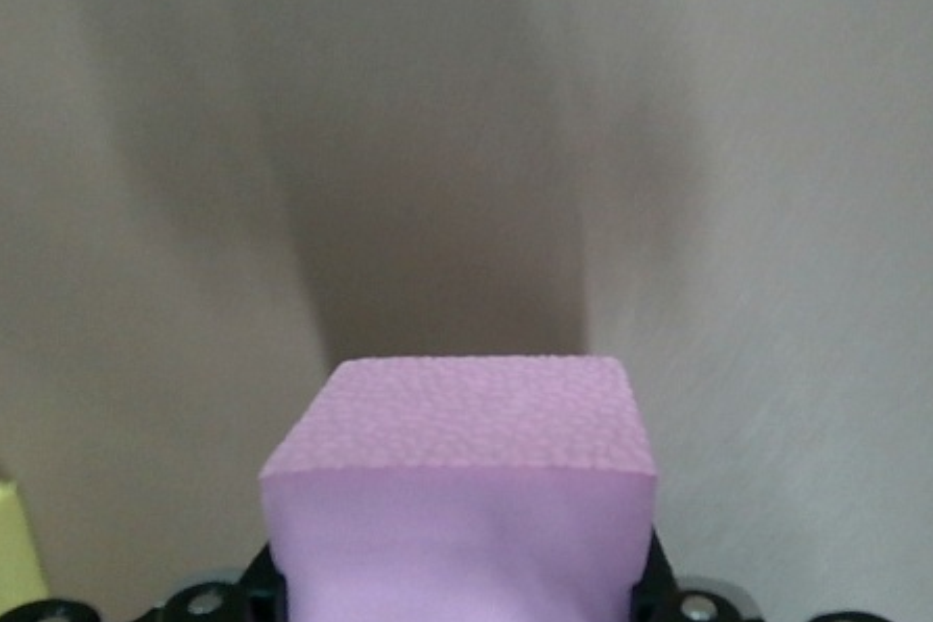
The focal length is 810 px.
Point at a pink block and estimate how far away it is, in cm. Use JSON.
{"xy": [460, 504], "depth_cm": 12.1}
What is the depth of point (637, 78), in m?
0.19
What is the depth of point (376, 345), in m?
0.21
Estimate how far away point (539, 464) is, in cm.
12.0
